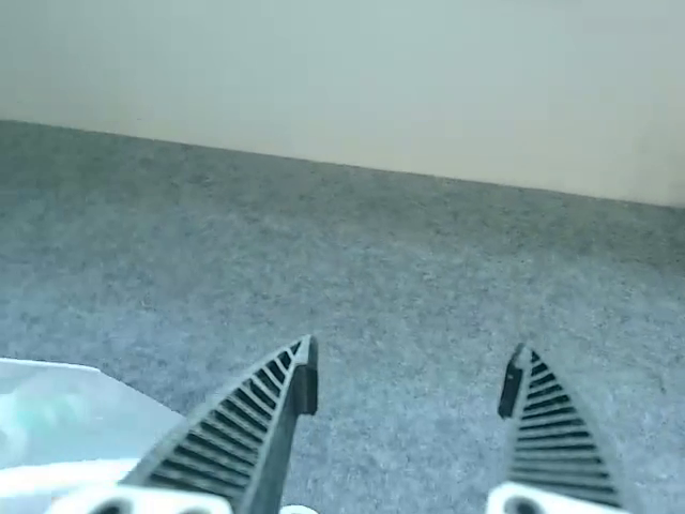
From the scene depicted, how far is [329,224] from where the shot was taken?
449mm

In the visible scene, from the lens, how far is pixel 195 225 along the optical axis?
0.439 meters

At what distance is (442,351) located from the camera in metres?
0.347

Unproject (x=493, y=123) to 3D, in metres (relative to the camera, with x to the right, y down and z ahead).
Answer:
(0.136, -0.130, 0.471)

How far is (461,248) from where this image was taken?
43.1cm

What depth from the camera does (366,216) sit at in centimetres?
46.0

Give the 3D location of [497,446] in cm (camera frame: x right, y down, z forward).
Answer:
(8.7, 11.5, 29.7)

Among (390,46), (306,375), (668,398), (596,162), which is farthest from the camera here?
(596,162)

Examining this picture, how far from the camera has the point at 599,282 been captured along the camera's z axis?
40.9 cm

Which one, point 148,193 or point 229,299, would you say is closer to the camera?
point 229,299

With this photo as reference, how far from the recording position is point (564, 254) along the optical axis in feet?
1.422

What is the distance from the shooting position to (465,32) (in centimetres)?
41.8

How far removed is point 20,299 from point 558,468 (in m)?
0.403

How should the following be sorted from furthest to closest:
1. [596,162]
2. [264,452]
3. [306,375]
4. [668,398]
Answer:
[596,162], [668,398], [306,375], [264,452]

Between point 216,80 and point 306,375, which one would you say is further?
point 216,80

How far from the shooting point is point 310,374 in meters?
0.119

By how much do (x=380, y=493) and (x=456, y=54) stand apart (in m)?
0.360

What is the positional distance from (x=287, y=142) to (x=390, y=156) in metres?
0.112

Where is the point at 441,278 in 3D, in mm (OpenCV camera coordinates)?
(72, 18, 402)

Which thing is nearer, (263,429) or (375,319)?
(263,429)

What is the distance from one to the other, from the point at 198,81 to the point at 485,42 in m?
0.281

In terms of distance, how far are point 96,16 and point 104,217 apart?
0.195m

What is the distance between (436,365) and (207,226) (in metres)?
0.239
